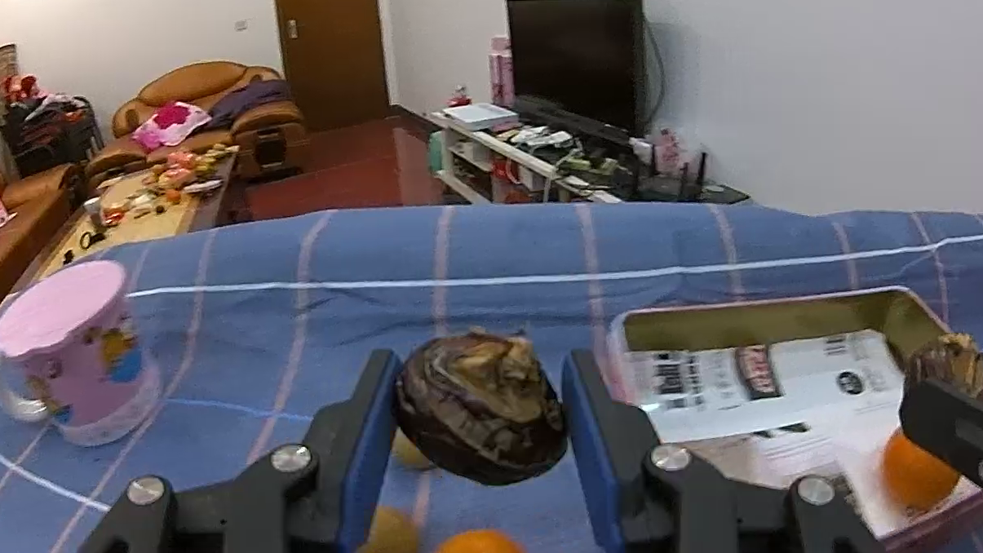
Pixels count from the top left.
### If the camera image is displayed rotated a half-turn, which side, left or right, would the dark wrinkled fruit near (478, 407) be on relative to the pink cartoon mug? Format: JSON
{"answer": "left"}

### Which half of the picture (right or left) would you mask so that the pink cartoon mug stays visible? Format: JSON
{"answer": "right"}

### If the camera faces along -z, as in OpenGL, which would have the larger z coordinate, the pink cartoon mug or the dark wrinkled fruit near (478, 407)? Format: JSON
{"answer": "the dark wrinkled fruit"}

